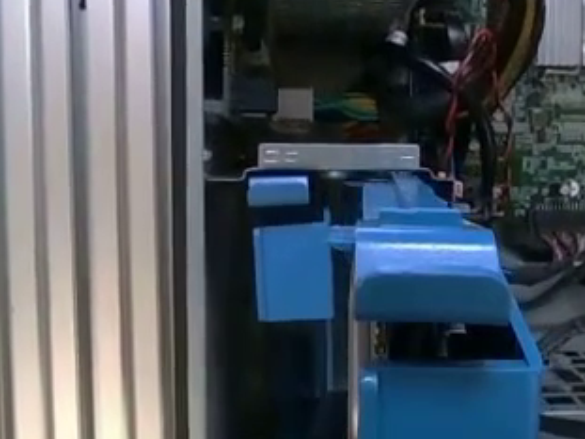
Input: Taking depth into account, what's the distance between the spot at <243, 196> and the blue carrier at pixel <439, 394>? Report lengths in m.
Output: 0.121
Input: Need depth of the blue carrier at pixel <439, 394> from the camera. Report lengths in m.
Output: 0.096
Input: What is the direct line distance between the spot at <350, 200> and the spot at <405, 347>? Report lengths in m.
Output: 0.115
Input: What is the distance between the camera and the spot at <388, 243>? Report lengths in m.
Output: 0.101
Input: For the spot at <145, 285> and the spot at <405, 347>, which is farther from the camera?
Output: spot at <145, 285>
